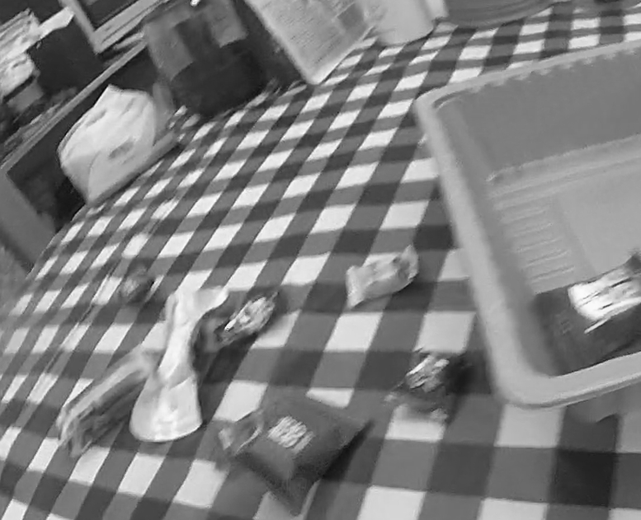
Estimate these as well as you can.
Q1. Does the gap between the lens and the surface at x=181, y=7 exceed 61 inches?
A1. No.

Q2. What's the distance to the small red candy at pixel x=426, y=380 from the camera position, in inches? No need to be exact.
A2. The camera's distance to the small red candy at pixel x=426, y=380 comes out to 11 inches.

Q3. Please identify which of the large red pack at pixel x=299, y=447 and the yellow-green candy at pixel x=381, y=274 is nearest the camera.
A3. In the depth comparison of the large red pack at pixel x=299, y=447 and the yellow-green candy at pixel x=381, y=274, the closer one is the large red pack.

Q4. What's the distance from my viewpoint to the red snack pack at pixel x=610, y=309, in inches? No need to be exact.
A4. Seen from the camera, the red snack pack at pixel x=610, y=309 lies at a depth of 10 inches.

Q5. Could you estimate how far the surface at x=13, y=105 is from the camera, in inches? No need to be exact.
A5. Seen from the camera, the surface at x=13, y=105 lies at a depth of 50 inches.

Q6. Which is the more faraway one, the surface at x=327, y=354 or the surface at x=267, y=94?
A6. Comparing the surface at x=267, y=94 and the surface at x=327, y=354, the more distant object is the surface at x=267, y=94.

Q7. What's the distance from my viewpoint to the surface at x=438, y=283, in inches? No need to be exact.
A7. The depth of the surface at x=438, y=283 is 14 inches.

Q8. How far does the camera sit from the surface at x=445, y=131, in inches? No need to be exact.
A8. The scene depth at the surface at x=445, y=131 is 15 inches.

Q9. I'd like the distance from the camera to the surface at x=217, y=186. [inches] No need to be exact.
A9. The camera's distance to the surface at x=217, y=186 comes out to 24 inches.

